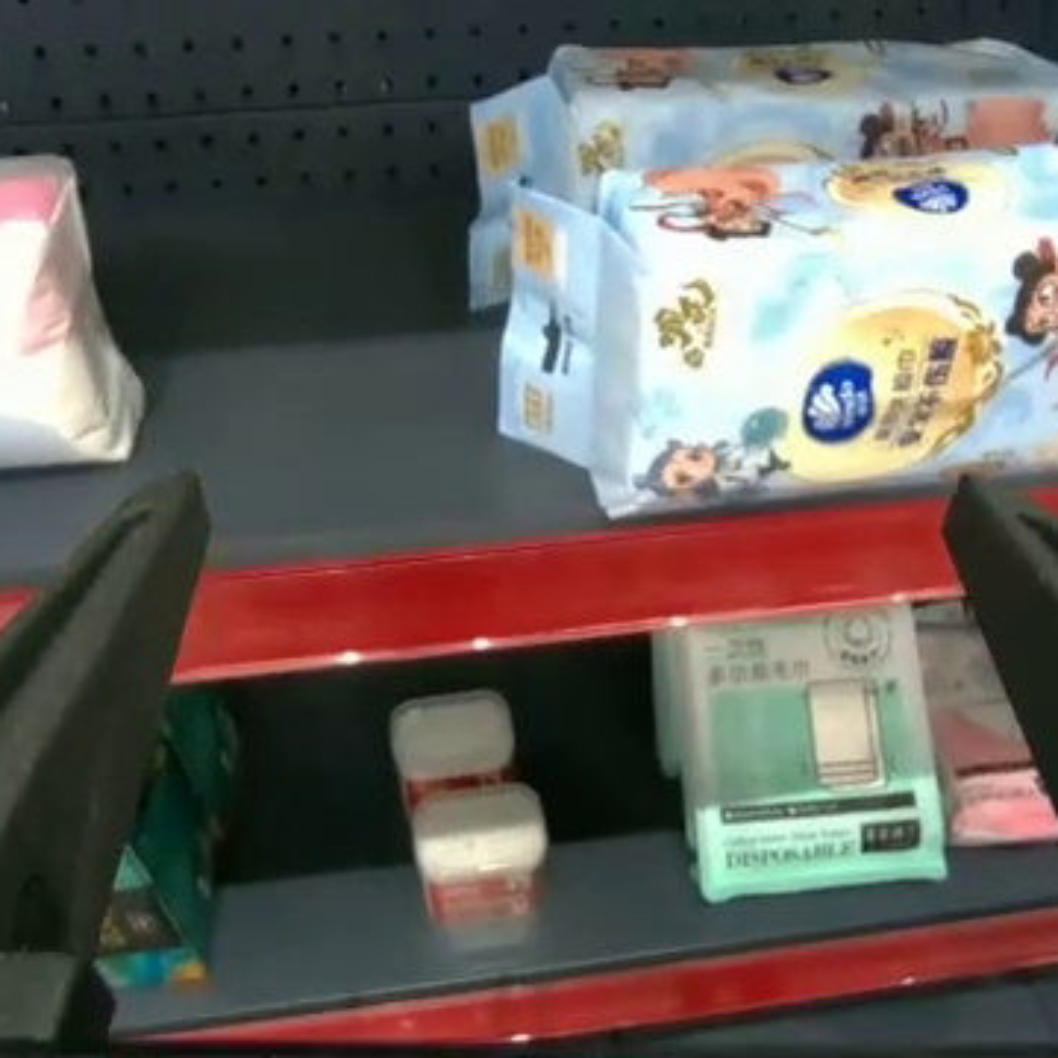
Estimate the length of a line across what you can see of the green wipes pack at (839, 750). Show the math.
Real span ~ 17.9 cm
Edge pixels: (684, 768), (929, 740)
Apparent span = sqrt((929 - 684)**2 + (768 - 740)**2) = 247 px
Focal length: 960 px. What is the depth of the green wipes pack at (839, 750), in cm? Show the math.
Distance = focal length * real span / apparent span = 960 * 17.9 / 247 = 69.6 cm
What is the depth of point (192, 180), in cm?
52.4
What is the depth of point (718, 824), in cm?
64.8
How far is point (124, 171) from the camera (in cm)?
52.6
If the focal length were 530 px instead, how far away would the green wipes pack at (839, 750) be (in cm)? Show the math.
Distance = focal length * real span / apparent span = 530 * 17.9 / 247 = 38.4 cm
